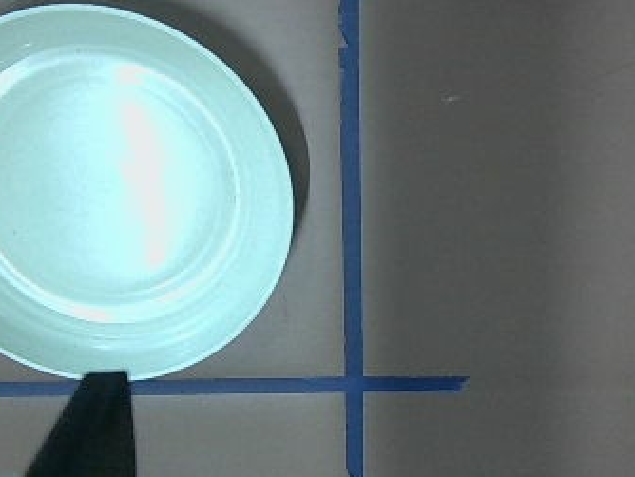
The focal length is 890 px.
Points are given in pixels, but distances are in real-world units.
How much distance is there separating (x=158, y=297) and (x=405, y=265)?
0.431ft

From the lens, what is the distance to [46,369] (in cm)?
47.2

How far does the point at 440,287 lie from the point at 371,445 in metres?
0.106

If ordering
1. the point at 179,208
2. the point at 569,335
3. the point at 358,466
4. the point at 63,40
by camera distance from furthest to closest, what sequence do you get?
the point at 358,466, the point at 569,335, the point at 179,208, the point at 63,40

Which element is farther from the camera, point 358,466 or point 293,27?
point 358,466

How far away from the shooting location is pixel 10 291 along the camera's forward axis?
0.472 meters

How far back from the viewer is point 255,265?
0.454 metres

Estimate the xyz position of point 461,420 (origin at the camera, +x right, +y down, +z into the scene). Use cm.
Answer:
(8.1, 10.3, 50.8)

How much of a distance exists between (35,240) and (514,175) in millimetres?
249

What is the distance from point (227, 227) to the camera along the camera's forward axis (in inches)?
17.89

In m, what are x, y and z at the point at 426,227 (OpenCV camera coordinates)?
(0.057, -0.006, 0.463)

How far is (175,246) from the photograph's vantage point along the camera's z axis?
1.518 ft

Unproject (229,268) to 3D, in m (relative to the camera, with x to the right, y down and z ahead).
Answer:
(-0.045, 0.015, 0.460)

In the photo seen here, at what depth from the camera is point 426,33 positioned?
42.3cm

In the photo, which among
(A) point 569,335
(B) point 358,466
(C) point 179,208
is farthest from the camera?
(B) point 358,466

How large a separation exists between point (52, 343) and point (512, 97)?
270 mm

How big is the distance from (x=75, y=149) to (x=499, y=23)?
0.218 m

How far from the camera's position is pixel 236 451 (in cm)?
52.1

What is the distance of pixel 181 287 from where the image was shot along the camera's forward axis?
0.470 meters

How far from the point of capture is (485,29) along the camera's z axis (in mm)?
422

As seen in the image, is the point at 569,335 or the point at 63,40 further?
the point at 569,335

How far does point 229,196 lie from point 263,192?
0.063 feet

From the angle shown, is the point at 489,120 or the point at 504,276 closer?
the point at 489,120
